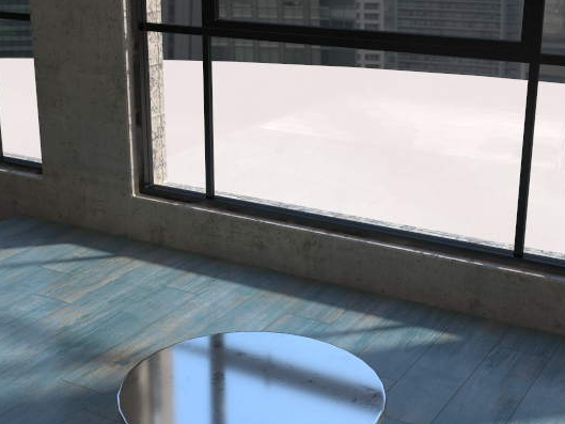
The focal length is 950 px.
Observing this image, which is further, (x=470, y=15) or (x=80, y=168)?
(x=80, y=168)

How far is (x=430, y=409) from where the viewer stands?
2464 mm

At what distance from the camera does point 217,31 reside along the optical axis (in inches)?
129

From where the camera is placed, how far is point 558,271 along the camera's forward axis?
2884 millimetres

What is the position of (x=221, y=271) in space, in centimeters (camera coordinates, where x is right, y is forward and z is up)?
(-22, 334, -21)

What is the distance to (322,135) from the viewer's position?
3.19m

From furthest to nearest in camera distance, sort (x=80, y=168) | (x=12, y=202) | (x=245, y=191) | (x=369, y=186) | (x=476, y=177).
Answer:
(x=12, y=202) → (x=80, y=168) → (x=245, y=191) → (x=369, y=186) → (x=476, y=177)

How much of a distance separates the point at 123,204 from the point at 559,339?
1.69 m

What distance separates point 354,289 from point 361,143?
0.49 m

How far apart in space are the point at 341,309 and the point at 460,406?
0.66 metres

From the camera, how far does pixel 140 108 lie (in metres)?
3.52

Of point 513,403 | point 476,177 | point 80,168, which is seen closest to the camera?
point 513,403

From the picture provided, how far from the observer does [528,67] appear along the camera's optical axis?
278 cm

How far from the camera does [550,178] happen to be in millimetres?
2840

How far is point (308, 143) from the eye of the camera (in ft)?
10.6

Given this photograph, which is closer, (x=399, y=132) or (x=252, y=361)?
(x=252, y=361)

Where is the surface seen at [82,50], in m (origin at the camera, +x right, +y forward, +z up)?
(-0.75, 3.52, 0.61)

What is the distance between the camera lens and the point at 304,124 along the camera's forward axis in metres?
3.21

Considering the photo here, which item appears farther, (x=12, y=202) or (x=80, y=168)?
(x=12, y=202)

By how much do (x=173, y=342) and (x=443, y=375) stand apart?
0.79 metres

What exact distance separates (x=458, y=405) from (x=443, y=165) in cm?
83

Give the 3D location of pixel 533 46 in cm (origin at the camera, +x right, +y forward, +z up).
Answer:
(72, 275, 48)

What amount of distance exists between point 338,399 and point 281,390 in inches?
3.8
